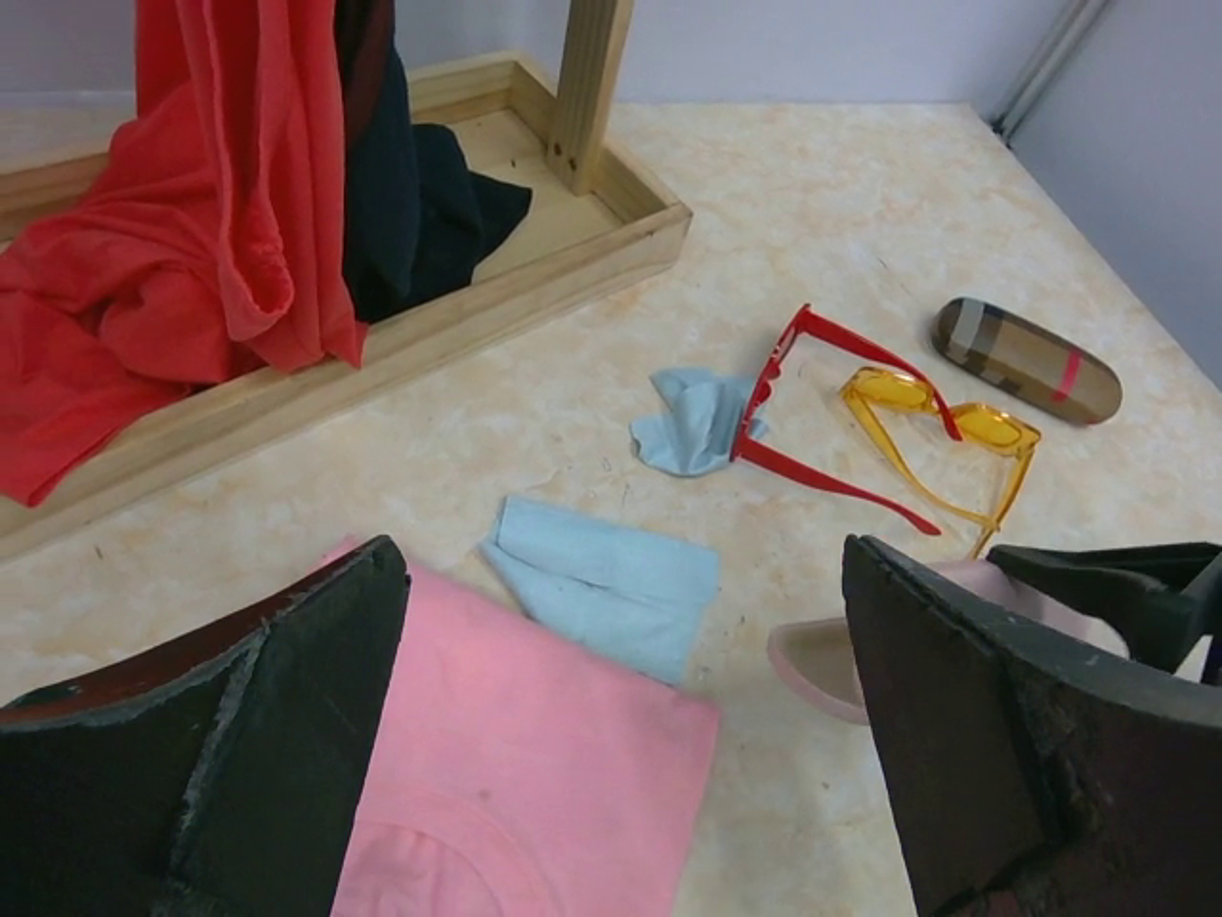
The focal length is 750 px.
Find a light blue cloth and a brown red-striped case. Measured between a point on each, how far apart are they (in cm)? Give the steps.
Light blue cloth: at (625, 591), depth ≈ 44.5 cm
Brown red-striped case: at (1003, 348), depth ≈ 59.4 cm
Gap in the image plane ≈ 34.7 cm
Depth gap = 59.4 - 44.5 = 14.9 cm
Straight-line distance = √(gap in the image plane² + depth gap²) = √(34.7² + 14.9²) = 37.8 cm
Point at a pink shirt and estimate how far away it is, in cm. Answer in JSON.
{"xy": [537, 778], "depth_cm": 36.1}
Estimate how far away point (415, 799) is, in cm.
34.5
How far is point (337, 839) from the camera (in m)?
0.115
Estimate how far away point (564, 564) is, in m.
0.443
